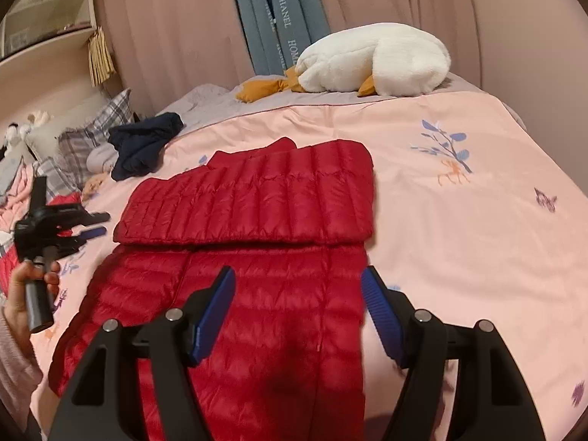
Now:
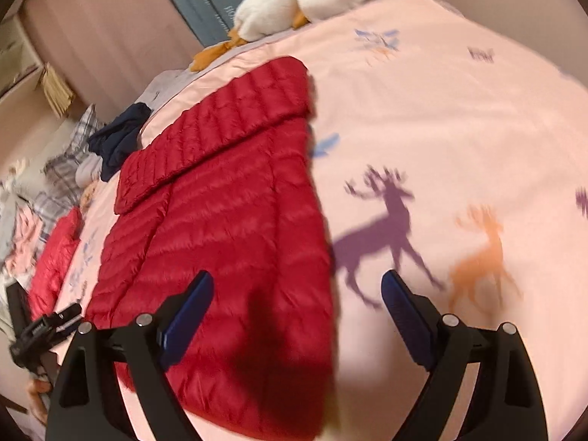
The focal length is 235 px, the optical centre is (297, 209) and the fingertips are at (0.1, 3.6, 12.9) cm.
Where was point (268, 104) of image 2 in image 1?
[328, 209]
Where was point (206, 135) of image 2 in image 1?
[241, 211]
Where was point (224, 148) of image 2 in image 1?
[260, 242]
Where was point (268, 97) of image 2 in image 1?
[329, 197]
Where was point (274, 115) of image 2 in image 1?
[333, 231]
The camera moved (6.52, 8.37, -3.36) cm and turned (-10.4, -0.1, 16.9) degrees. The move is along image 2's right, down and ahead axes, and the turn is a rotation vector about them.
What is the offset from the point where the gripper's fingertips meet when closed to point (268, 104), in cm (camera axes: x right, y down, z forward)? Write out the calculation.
Same point in image 1: (328, 209)
Lens distortion: too large to triangulate
Depth ~ 27.7 cm
Right of the camera ~ -3.6 cm
Down from the camera ~ -13.3 cm
Offset = (right, down, depth) - fingertips = (-3.6, -13.3, 27.7) - (0.1, 3.6, 12.9) = (-3.7, -16.9, 14.8) cm
Between the fingers? no
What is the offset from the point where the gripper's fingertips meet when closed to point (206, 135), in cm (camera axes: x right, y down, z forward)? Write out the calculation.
Same point in image 1: (241, 211)
Lens distortion: too large to triangulate
Depth ~ 29.8 cm
Right of the camera ~ -12.7 cm
Down from the camera ~ -10.3 cm
Offset = (right, down, depth) - fingertips = (-12.7, -10.3, 29.8) - (0.1, 3.6, 12.9) = (-12.8, -13.9, 16.9) cm
Between the fingers? no
